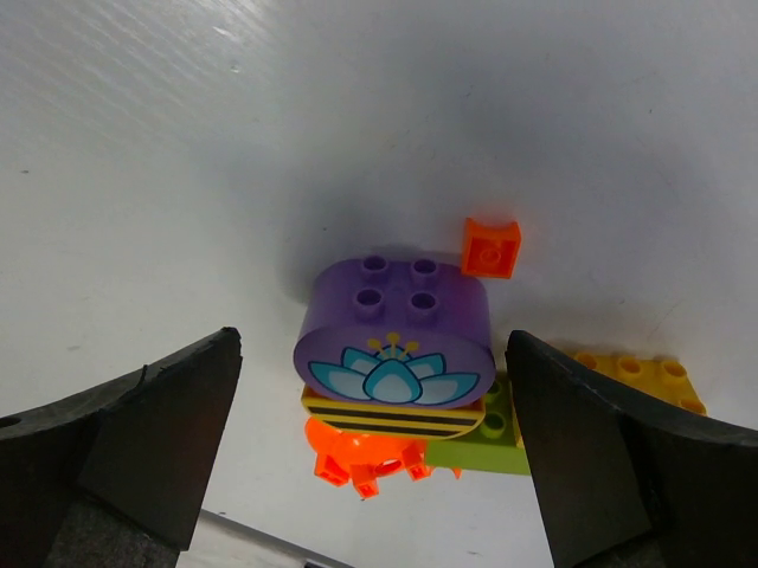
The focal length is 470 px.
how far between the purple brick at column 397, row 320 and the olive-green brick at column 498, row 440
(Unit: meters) 0.069 m
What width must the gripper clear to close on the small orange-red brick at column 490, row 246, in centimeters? 1.7 cm
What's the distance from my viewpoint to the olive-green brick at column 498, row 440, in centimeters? 17.0 cm
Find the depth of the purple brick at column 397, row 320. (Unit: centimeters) 13.6 cm
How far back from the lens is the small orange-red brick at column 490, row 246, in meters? 0.141 m
